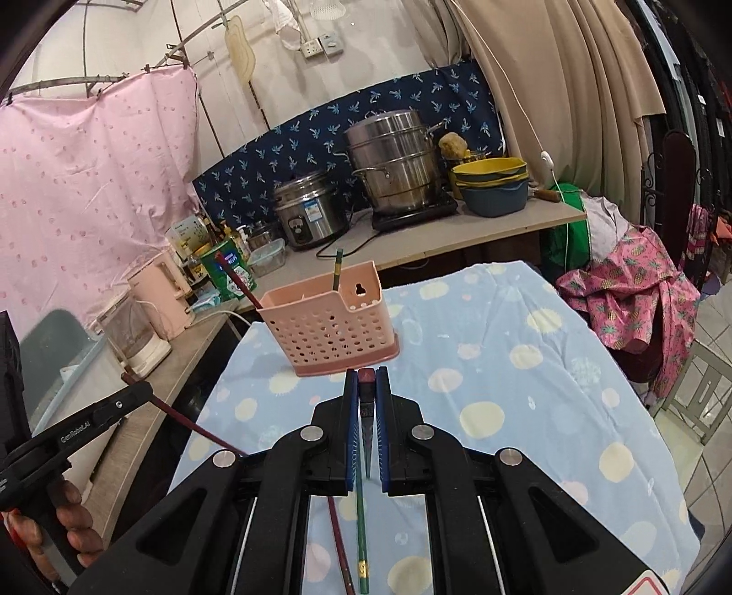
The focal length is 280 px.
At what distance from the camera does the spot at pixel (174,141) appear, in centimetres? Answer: 92.4 centimetres.
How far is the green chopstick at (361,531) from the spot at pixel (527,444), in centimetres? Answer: 20.1 centimetres.
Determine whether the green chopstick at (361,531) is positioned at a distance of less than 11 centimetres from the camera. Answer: No.
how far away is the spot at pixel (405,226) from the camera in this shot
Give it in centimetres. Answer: 87.7 centimetres.
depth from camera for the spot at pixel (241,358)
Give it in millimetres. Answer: 576 millimetres.
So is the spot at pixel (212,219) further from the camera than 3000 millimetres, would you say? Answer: No.
